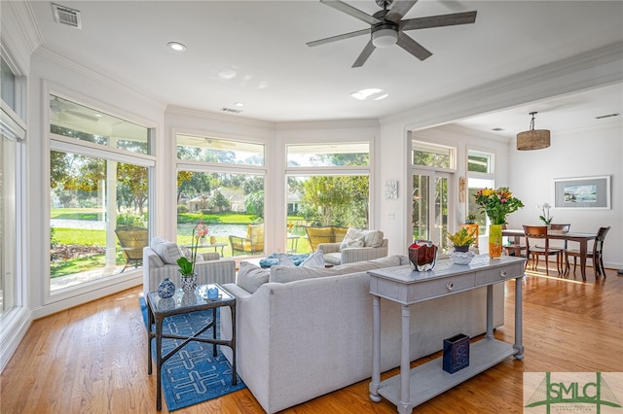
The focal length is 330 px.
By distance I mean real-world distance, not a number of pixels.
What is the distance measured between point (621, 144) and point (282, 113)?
22.4ft

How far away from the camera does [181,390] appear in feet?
7.61

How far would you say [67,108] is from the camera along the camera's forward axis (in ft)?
13.9

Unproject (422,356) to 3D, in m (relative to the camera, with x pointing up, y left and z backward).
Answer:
(-1.27, -0.95, -2.80)

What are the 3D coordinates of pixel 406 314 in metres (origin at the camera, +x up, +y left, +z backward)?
(-0.67, -0.59, -2.05)

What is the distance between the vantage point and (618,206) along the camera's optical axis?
22.0 ft

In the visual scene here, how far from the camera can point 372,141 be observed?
6711mm

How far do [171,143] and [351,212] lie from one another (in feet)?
12.4

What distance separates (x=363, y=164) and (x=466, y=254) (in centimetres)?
450

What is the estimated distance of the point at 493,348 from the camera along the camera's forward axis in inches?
112

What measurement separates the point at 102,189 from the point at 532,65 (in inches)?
235

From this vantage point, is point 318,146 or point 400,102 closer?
point 400,102

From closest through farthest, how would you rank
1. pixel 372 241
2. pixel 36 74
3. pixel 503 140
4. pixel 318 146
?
pixel 36 74
pixel 372 241
pixel 318 146
pixel 503 140

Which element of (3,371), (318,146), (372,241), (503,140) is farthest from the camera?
(503,140)

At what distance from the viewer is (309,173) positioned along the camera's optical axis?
7027mm

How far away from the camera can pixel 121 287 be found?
16.1 feet

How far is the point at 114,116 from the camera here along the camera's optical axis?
4836 mm

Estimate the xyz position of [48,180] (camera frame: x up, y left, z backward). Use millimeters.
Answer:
(314, 3088, -3873)

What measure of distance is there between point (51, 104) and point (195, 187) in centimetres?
266

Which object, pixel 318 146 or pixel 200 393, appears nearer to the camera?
pixel 200 393

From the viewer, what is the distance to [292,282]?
2.18 m

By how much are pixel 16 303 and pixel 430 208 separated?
6656mm

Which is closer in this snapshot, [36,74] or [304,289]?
[304,289]
